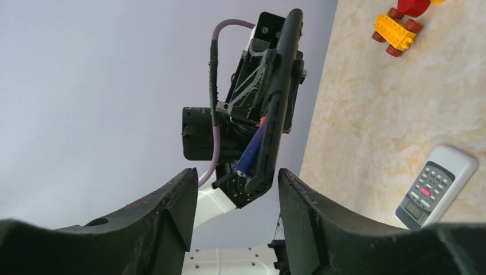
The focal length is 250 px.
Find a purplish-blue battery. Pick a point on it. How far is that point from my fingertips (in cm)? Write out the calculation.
Where the fingertips would meet: pixel (236, 173), depth ~ 14.9 cm
Purplish-blue battery: pixel (250, 153), depth ~ 14.6 cm
Ahead = object depth - fingertip depth = 14.6 - 14.9 = -0.3 cm
Right of the fingertips ~ 0.8 cm
Down from the fingertips ~ -1.2 cm
Distance = sqrt(ahead**2 + right**2 + down**2) = sqrt((-0.3)**2 + 0.8**2 + (-1.2)**2) = 1.5 cm
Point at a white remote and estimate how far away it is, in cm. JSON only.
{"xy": [435, 183], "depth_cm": 34.2}
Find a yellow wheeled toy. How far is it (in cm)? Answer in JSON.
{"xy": [394, 30], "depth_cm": 45.0}
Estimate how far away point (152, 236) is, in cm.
7.1
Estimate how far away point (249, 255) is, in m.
0.46
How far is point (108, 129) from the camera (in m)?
0.67
